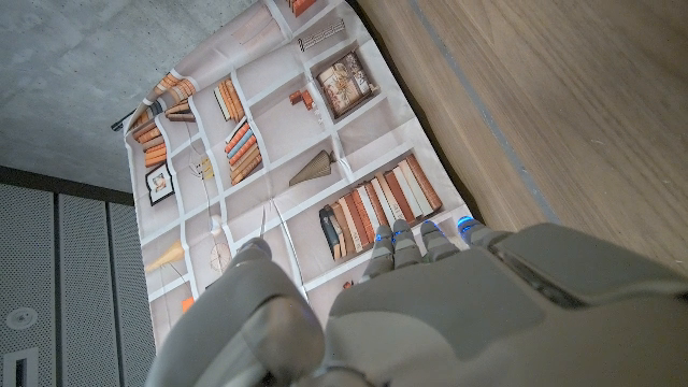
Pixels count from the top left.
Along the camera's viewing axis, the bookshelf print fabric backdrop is 26.9 inches out.
